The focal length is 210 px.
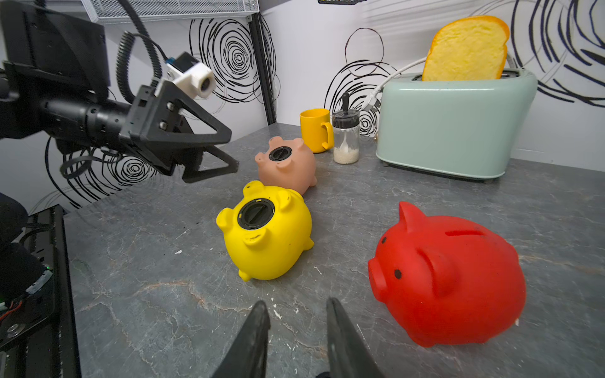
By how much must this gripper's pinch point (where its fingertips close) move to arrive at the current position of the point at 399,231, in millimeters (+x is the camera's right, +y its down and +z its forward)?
(96, -13, 102)

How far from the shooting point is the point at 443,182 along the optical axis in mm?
406

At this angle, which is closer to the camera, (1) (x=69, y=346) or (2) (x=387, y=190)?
(1) (x=69, y=346)

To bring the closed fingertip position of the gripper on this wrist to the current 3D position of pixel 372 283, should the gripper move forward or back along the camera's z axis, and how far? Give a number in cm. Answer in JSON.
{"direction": "forward", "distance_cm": 11.1}

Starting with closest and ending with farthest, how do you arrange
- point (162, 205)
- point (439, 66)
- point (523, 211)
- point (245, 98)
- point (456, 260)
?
1. point (456, 260)
2. point (523, 211)
3. point (439, 66)
4. point (162, 205)
5. point (245, 98)

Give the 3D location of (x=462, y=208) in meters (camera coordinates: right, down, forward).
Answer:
(0.272, 0.030, 0.345)

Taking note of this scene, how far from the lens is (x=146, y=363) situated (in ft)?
0.73

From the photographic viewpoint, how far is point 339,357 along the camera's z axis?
2.71 inches

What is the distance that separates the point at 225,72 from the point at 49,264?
2.227 ft

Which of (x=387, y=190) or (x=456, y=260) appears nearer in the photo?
(x=456, y=260)

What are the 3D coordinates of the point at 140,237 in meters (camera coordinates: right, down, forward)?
(-0.292, 0.086, 0.397)

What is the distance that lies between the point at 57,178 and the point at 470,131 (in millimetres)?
912

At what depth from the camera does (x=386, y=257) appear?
19.6 cm

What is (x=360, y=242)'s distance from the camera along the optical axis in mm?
316

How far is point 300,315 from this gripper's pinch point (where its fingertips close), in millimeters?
169

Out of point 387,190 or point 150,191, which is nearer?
point 387,190

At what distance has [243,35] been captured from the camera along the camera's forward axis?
0.78m

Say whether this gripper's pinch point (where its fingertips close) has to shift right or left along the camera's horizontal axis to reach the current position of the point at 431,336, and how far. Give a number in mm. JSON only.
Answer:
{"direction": "right", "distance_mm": 109}

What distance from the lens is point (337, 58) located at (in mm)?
673

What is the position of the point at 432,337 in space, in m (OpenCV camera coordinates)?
(0.111, 0.113, 0.172)

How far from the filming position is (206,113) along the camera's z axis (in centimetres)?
22.8

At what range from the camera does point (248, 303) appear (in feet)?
0.86

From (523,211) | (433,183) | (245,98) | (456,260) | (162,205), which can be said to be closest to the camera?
(456,260)

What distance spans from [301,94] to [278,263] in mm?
731

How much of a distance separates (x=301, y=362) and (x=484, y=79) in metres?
0.45

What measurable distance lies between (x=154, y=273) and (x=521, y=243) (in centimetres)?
51.6

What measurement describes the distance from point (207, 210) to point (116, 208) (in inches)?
9.61
